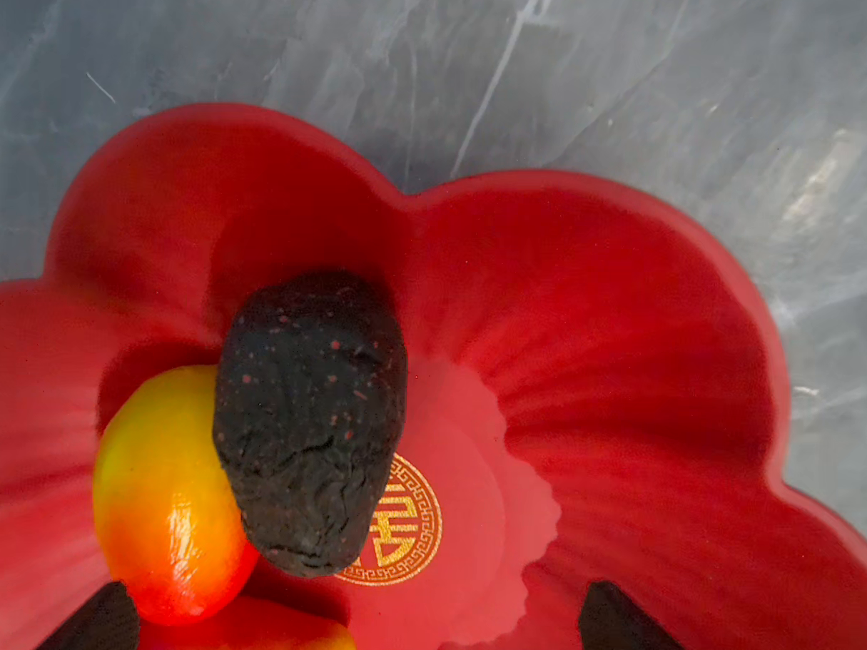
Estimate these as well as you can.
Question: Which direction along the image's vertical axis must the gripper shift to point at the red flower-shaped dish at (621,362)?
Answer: Up

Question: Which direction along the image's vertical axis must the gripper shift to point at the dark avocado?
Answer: Up

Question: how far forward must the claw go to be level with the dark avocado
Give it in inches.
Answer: About 1 inch

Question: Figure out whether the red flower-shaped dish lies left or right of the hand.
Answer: Right

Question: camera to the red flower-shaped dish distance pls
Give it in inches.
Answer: About 4 inches

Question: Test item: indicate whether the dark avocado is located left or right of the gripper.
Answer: Left

